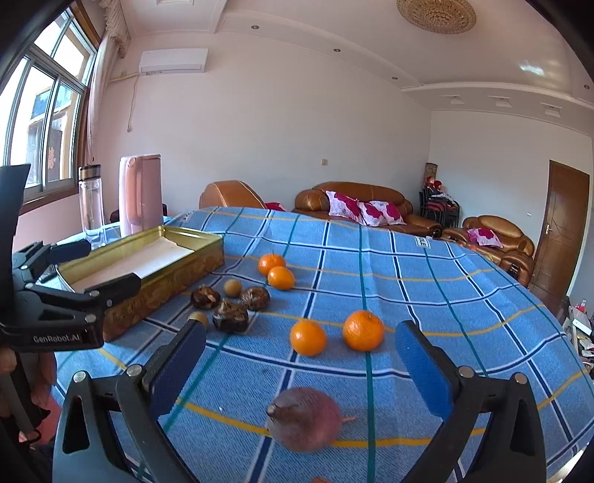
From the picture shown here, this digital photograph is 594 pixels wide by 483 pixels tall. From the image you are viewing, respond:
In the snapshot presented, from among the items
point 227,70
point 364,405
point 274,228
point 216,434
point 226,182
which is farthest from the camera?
point 227,70

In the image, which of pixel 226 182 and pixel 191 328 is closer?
pixel 191 328

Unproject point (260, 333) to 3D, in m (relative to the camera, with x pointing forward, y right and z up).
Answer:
(0.249, -0.044, -0.089)

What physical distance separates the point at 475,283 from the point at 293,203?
2.749 meters

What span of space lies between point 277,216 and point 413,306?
38.4 centimetres

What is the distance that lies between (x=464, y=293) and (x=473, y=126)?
14.855ft

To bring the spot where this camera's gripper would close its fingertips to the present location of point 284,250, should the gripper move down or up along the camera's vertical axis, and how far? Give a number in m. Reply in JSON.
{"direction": "up", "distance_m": 0.048}

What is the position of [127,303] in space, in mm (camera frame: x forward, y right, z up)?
(209, -204, -56)

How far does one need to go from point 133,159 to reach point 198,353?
0.516 metres

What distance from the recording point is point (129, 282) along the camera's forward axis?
0.435ft

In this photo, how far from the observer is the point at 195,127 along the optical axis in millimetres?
2070

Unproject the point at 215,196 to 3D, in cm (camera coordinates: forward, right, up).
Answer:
(152.5, -60.1, 42.4)

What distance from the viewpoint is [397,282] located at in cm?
39.1

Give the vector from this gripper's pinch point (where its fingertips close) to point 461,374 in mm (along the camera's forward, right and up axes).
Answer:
(-69, 59, -8)

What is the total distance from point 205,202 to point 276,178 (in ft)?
3.925

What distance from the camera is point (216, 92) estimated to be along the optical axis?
1996 mm

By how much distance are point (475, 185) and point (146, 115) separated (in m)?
4.979

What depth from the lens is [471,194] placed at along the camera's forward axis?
3.113 meters

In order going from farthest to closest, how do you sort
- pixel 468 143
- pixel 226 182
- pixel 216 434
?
1. pixel 468 143
2. pixel 226 182
3. pixel 216 434

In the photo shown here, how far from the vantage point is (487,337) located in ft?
0.750

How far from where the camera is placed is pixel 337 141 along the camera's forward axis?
290.1cm

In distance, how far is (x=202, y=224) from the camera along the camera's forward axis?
1.806 feet

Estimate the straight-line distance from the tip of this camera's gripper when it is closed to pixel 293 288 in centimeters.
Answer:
22.7

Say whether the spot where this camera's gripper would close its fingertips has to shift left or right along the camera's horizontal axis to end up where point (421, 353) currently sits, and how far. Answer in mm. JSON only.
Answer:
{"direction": "right", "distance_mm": 51}

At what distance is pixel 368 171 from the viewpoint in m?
3.289

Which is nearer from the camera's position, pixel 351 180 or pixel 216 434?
pixel 216 434
